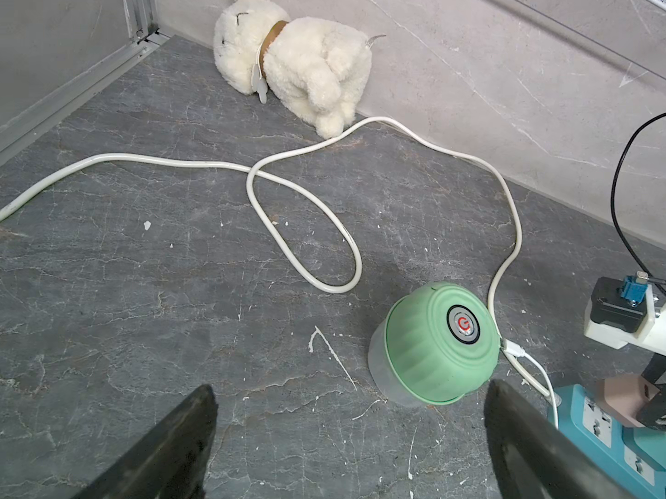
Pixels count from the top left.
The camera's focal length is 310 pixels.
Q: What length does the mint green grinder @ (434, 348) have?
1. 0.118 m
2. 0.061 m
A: 1
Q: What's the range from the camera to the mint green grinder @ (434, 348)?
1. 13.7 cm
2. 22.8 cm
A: 2
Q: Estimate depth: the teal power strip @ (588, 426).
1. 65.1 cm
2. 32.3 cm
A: 2
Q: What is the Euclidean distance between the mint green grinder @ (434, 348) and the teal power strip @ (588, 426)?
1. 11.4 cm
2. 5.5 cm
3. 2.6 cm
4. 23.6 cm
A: 4
